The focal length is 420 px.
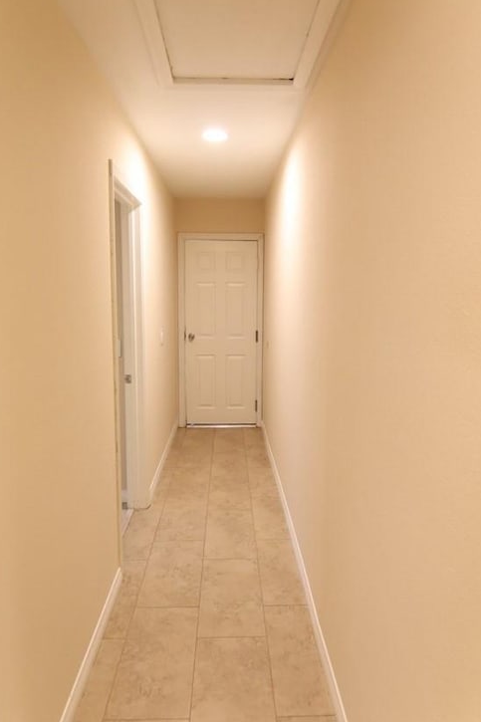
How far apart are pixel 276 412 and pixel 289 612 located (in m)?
1.63

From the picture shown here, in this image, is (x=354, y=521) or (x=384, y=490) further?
(x=354, y=521)

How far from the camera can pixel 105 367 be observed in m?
1.90

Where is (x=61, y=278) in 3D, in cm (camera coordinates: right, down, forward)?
(-60, -28, 138)

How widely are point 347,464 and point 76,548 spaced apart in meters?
1.03

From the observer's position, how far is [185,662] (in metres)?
1.76

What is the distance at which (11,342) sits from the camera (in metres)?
1.07

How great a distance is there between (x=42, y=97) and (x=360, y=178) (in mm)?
978

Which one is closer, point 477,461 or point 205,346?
point 477,461

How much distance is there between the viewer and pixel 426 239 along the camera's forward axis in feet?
2.80

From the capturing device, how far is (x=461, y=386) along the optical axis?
74 centimetres

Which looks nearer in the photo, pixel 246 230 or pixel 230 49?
pixel 230 49

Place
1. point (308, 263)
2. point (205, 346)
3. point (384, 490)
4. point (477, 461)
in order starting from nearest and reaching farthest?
point (477, 461)
point (384, 490)
point (308, 263)
point (205, 346)

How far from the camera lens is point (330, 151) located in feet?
5.27

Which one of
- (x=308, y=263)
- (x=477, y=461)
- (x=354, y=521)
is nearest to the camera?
(x=477, y=461)

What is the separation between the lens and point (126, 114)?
219 cm

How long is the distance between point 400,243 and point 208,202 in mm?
3677

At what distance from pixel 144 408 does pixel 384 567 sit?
208 cm

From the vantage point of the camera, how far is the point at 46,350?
1282mm

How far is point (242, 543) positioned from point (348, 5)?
259 cm

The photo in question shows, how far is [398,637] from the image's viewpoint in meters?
1.02

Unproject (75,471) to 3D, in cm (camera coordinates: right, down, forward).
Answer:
(-61, 40, 155)

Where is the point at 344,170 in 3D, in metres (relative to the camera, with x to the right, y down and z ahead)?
(0.35, -0.66, 1.42)
